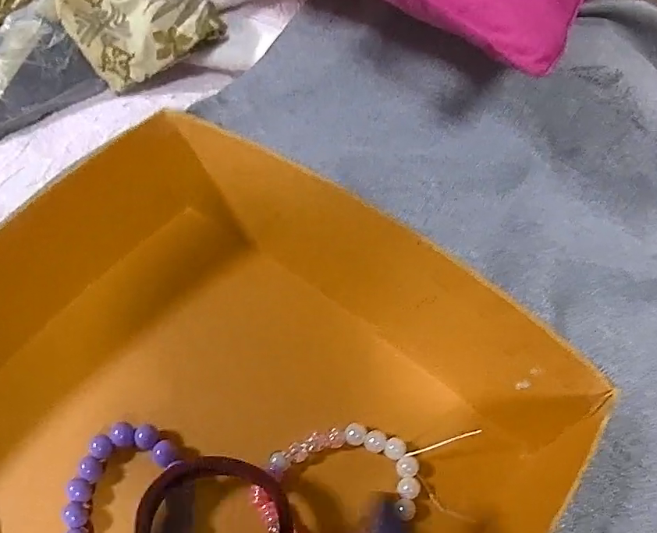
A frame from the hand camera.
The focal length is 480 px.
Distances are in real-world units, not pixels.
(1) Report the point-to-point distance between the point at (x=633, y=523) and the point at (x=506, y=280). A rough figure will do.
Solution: 0.12 m
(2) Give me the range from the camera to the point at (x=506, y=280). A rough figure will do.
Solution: 0.22 m
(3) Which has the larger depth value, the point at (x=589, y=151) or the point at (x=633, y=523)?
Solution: The point at (x=589, y=151)
